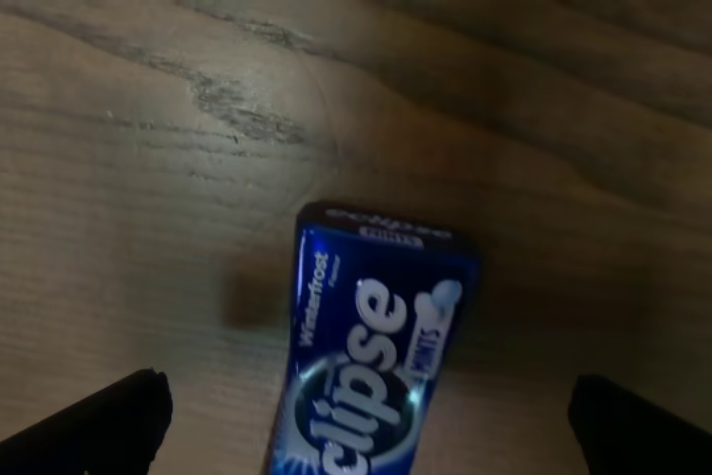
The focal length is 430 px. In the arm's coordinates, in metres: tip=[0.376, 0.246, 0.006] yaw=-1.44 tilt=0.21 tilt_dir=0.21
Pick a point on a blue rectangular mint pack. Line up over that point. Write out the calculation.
Blue rectangular mint pack: at (371, 356)
Going straight down, the gripper lands at: (376, 374)
Error right in the picture ≈ -0.001 m
Error up in the picture ≈ 0.007 m
Picture right, in the arm's axes = (cos(yaw), sin(yaw)) = (cos(-1.44), sin(-1.44)) = (0.130, -0.991)
Picture up, in the arm's axes = (-sin(yaw), cos(yaw)) = (0.991, 0.130)
Move = error right × picture right + error up × picture up = -0.001 × (0.130, -0.991) + 0.007 × (0.991, 0.130) = (0.007, 0.002) m
Goal = tip + move = (0.376, 0.246) + (0.007, 0.002) = (0.383, 0.248) m
Length of the move = √(0.007² + 0.002²) = 0.007 m
Lined up to begin with (within 0.02 m)? 0.007 < 0.02, so yes
